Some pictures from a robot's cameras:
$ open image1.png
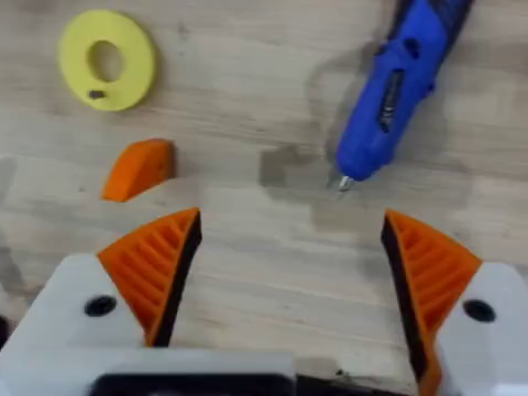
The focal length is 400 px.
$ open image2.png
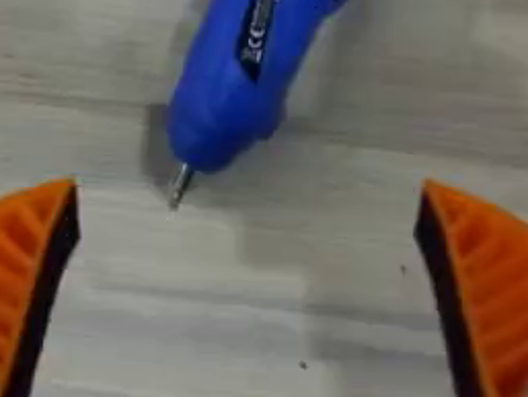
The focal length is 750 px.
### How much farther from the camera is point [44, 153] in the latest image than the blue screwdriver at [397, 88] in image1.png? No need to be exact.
5 centimeters

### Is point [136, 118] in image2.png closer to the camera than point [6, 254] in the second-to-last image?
yes

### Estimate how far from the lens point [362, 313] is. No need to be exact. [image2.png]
~38 centimeters

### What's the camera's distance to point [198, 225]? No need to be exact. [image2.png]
~37 centimeters

